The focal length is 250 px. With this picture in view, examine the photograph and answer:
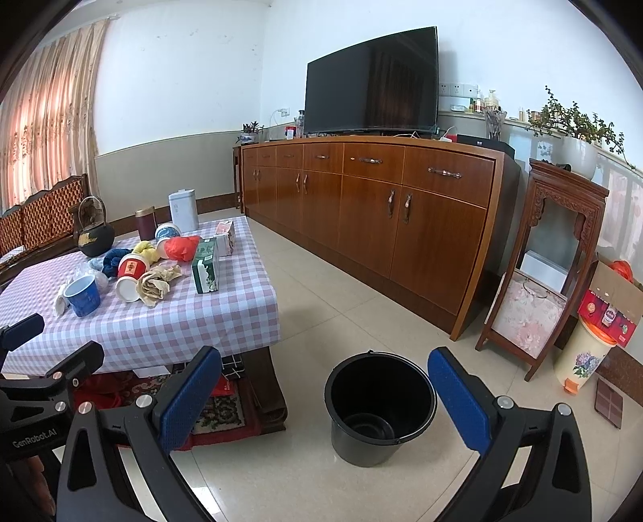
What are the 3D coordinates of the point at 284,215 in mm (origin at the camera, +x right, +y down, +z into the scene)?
(-306, -469, 1829)

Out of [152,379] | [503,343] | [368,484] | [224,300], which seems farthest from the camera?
[503,343]

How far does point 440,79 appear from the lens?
3.063 ft

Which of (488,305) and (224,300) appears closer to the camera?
(224,300)

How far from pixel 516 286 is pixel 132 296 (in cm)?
111.1

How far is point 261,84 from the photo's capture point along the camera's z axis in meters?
2.308

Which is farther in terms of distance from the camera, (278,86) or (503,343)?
(278,86)

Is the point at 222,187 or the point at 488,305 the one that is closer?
the point at 488,305

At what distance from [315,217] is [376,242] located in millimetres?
505

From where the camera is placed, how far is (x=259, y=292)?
1.277 ft

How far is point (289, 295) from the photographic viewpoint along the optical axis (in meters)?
1.214

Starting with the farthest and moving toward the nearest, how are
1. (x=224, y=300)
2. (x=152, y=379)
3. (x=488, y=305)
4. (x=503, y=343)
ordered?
1. (x=488, y=305)
2. (x=503, y=343)
3. (x=152, y=379)
4. (x=224, y=300)

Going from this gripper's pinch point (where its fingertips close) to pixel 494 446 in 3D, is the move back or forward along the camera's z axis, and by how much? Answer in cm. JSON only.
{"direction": "back", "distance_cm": 8.4}

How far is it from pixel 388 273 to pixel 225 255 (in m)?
0.837

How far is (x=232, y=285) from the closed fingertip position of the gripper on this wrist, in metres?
0.321

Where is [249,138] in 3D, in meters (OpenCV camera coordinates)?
(-0.841, -1.554, 2.366)

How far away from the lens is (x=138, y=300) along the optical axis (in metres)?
0.354

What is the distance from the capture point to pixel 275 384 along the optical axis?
53.3 cm

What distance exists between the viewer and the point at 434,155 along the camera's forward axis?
2.569 ft

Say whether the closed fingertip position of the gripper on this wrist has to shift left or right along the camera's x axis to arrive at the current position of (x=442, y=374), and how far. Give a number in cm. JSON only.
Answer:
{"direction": "right", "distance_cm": 5.0}

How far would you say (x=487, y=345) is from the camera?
0.885m

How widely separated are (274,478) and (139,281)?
550mm

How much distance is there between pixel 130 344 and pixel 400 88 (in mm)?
1521

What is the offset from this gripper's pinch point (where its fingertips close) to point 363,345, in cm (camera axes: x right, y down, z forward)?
(14.8, 22.7, 78.9)

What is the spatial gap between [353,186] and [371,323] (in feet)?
2.197

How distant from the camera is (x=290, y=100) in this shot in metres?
2.006

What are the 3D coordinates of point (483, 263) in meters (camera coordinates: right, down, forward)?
(0.572, -0.049, 0.758)
